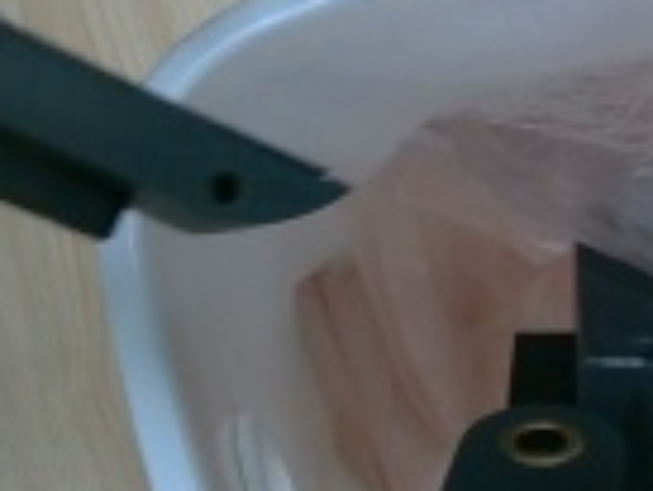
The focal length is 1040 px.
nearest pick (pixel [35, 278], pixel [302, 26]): Pixel [302, 26]
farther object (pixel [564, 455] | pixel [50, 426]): Pixel [50, 426]
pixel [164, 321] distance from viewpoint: 0.14 metres
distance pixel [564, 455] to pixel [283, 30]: 0.10 metres
